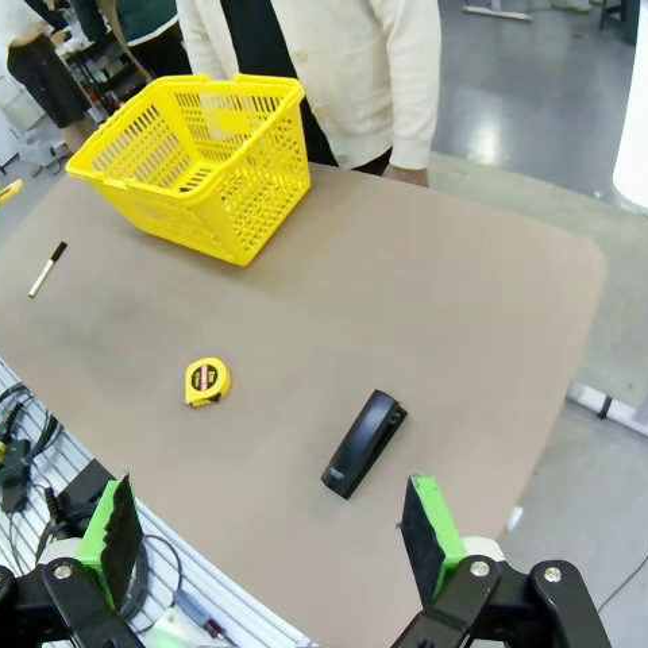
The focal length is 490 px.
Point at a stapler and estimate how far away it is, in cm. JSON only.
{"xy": [382, 415], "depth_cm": 48.9}
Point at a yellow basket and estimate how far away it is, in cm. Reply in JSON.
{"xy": [200, 161], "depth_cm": 90.8}
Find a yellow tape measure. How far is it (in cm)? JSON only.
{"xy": [208, 381], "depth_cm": 62.9}
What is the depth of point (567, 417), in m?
1.279
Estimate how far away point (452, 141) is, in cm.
203.3
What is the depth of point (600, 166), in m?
1.678
